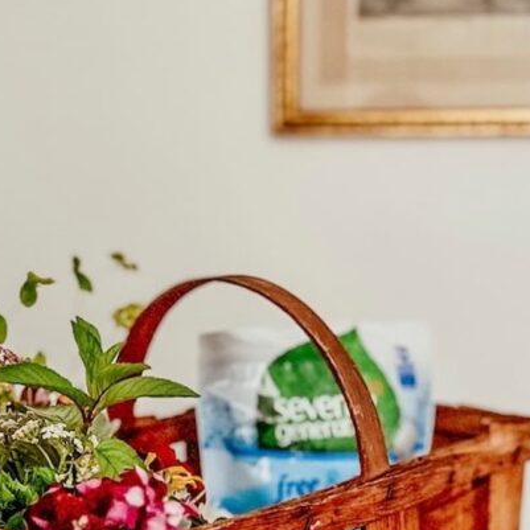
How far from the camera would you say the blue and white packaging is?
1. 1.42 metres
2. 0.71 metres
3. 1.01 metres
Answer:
3.
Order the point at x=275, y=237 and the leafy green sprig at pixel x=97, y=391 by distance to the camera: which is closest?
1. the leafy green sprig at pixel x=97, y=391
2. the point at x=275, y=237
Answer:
1.
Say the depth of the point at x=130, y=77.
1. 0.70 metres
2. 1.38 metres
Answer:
2.
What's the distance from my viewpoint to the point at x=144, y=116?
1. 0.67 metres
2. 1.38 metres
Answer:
2.
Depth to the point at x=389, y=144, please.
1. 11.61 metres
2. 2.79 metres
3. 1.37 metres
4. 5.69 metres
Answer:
3.
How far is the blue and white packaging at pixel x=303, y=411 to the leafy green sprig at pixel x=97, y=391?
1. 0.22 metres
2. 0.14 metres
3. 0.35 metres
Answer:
1.
